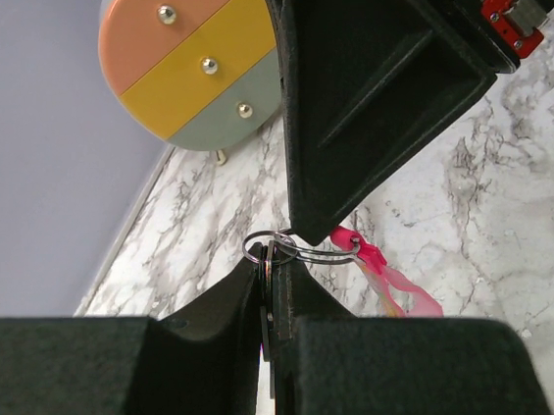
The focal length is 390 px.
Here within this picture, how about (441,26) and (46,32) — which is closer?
(441,26)

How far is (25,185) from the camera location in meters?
0.554

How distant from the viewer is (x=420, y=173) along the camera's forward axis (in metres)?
0.387

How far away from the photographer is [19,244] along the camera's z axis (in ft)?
1.788

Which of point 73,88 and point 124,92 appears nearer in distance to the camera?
point 124,92

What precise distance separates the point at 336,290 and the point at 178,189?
34.9 centimetres

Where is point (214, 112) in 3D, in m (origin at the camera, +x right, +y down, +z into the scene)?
(-0.084, -0.128, 0.519)

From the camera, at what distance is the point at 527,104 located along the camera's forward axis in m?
0.363

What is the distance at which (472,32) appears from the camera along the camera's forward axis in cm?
10.0

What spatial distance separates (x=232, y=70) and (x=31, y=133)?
1.024ft

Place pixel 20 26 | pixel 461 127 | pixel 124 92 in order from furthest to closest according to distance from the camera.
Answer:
pixel 20 26 → pixel 124 92 → pixel 461 127

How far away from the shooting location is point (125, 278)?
0.563 metres

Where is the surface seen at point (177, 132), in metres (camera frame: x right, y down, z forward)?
(-0.133, -0.100, 0.520)

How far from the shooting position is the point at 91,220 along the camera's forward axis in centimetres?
62.7

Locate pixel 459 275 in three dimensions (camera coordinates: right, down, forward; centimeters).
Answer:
(15.0, 5.6, 31.0)

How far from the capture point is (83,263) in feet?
2.018

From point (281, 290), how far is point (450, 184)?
313 millimetres

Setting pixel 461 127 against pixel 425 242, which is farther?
pixel 461 127

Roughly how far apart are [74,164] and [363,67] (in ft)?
1.972

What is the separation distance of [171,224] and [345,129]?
0.489 metres

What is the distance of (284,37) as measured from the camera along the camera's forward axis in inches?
4.31

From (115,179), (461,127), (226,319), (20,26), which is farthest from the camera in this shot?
(115,179)
